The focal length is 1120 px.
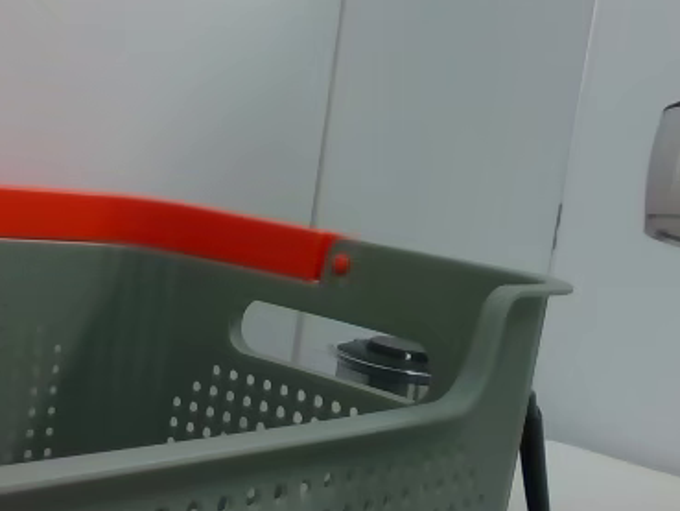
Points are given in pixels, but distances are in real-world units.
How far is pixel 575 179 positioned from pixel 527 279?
596mm

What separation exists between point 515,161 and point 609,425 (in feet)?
0.826

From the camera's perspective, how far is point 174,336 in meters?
0.538

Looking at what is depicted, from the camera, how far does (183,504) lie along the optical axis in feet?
0.858

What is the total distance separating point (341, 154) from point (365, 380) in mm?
160

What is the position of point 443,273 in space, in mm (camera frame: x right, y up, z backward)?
(41, -7, -452)

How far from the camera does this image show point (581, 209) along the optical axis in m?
0.990

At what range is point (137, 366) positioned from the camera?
1.772 feet

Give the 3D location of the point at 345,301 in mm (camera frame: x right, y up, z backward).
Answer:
(2, -20, -488)

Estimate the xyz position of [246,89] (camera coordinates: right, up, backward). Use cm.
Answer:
(-5.3, 9.4, -63.1)

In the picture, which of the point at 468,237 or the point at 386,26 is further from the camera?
the point at 468,237

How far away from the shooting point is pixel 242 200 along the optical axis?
64.6cm

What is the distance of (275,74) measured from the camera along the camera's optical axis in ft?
2.126

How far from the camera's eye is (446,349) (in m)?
0.445

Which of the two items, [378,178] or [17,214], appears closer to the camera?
[17,214]

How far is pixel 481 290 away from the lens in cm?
43.5

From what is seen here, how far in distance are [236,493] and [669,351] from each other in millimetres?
736

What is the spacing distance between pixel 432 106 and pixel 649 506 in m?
0.334

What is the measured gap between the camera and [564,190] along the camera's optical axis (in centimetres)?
99.3

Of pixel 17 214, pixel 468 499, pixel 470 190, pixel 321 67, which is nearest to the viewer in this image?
pixel 468 499

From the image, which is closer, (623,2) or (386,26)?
(386,26)

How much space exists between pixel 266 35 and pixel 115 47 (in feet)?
0.363

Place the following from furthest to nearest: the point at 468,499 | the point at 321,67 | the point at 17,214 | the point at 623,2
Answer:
the point at 623,2, the point at 321,67, the point at 17,214, the point at 468,499
